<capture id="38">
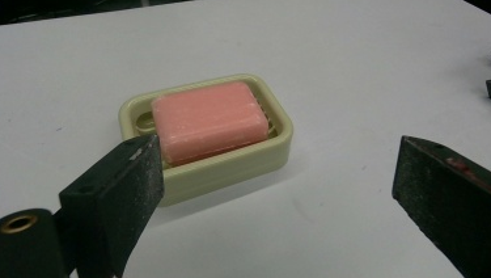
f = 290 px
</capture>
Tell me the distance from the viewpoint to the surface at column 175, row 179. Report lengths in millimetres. About 186 mm.
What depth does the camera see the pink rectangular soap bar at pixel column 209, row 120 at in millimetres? That's 196 mm.
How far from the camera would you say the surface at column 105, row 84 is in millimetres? It's roughly 278 mm from the lens.
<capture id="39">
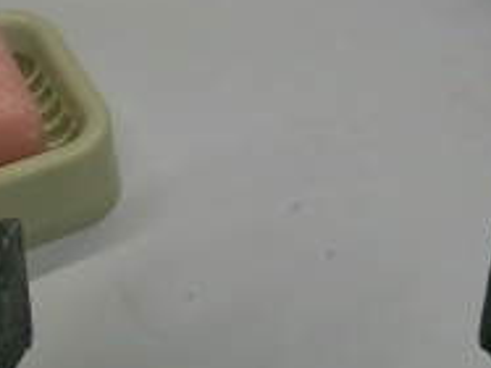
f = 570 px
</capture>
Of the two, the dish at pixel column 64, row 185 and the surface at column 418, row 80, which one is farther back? The surface at column 418, row 80 is further away.
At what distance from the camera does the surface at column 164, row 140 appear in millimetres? Roughly 222 mm.
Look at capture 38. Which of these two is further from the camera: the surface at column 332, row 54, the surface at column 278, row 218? The surface at column 332, row 54 is further.
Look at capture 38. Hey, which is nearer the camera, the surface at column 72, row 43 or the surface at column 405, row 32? Looks like the surface at column 72, row 43.
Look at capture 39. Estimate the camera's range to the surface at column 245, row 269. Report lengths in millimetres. It's roughly 187 mm from the lens.
